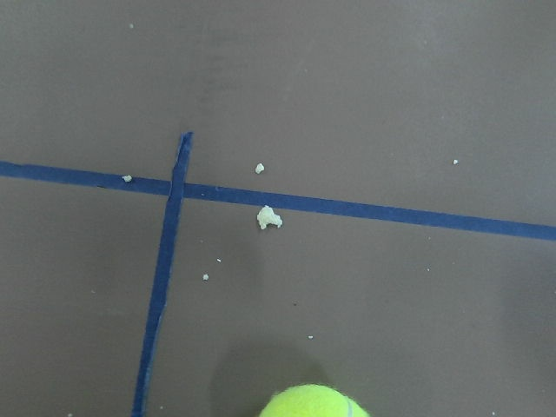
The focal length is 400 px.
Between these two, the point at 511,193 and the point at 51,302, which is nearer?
the point at 51,302

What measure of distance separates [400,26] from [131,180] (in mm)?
222

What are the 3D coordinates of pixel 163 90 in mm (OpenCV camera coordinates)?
(-78, -82, 275)

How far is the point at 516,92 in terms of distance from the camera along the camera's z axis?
0.295 m

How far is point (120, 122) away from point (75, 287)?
111 mm

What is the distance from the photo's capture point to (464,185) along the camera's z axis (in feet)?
0.917

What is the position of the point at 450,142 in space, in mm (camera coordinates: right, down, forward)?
(122, -48, 284)

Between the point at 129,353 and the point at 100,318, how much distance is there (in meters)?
0.028

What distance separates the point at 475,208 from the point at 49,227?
0.281 meters

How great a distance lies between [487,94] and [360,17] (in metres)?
0.109

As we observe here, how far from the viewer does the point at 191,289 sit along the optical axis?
0.833ft

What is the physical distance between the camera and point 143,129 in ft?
0.884

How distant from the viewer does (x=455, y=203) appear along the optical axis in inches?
10.90

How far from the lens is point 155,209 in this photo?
0.261 metres

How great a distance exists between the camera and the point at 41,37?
276 mm

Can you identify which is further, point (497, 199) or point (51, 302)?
point (497, 199)

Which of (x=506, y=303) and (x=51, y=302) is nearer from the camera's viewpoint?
(x=51, y=302)

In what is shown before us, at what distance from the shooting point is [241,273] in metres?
0.258

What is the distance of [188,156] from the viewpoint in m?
0.269

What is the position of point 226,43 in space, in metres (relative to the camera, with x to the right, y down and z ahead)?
(-0.036, -0.118, 0.285)

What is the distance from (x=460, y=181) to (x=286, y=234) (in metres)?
0.128
